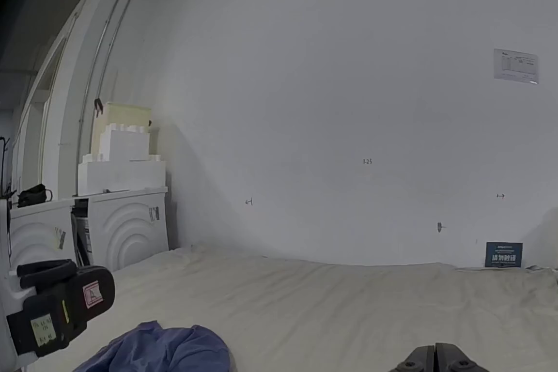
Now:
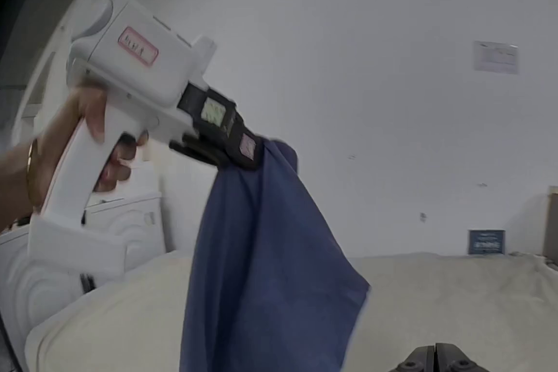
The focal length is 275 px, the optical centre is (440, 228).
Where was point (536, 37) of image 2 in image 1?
[556, 48]
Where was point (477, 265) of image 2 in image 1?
[496, 278]
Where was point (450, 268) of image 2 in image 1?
[468, 279]
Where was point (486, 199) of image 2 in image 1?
[505, 211]
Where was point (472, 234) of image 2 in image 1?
[489, 246]
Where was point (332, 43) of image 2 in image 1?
[351, 48]
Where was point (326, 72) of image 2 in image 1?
[345, 77]
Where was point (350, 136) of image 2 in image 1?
[368, 142]
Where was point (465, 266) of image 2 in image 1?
[483, 278]
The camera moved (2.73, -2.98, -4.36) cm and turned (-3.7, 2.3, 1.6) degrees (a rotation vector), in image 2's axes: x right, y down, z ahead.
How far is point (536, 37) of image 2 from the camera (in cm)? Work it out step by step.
Match in image 1: (556, 48)
Lens distortion: too large to triangulate
Depth by eye ≈ 111.2 cm
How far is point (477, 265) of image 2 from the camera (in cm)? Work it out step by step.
Match in image 1: (496, 278)
Lens distortion: small
Without the rotation = (496, 278) rotated by (3.7, -2.3, -1.6) degrees = (485, 258)
Shift in x = 485 - 477 = 8 px, too small to triangulate
Depth by eye ≈ 109.6 cm
